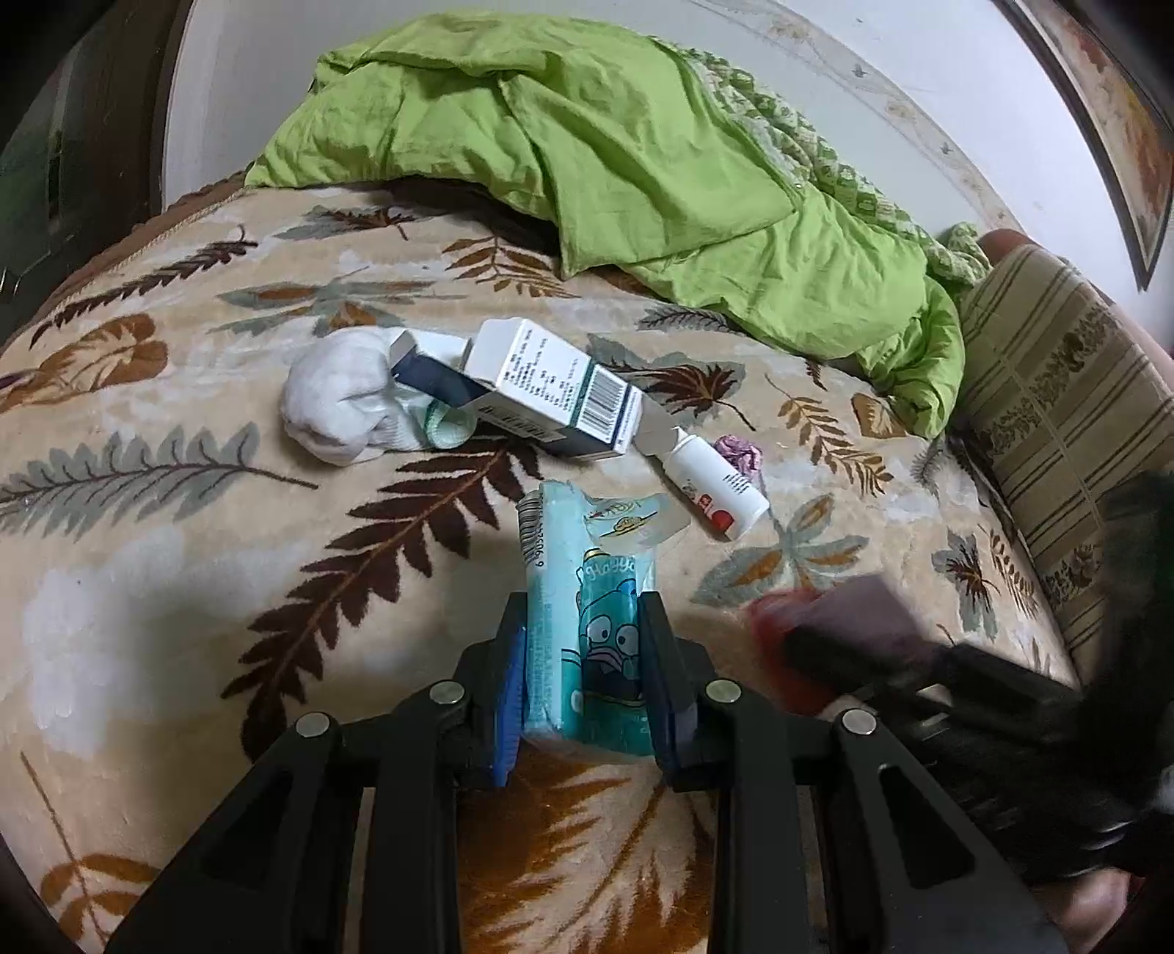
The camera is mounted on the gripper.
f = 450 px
Suppose one were moved onto the camera's line of sight to the other, both keeping their distances. Which of the white bottle at pixel (706, 478) or the teal tissue packet at pixel (585, 693) would be blocked? the white bottle
If the image is covered over from the bottom upward, is the white bottle at pixel (706, 478) hidden before the teal tissue packet at pixel (585, 693)? no
